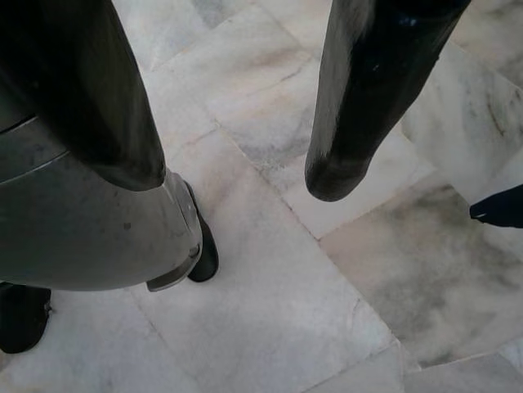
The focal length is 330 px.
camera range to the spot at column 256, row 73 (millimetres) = 702
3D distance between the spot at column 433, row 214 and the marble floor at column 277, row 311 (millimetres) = 354
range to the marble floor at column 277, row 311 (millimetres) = 574
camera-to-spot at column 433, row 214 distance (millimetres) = 642
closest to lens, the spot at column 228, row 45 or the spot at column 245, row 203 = spot at column 245, row 203
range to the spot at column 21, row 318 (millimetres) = 526
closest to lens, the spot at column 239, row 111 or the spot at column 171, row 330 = spot at column 171, row 330
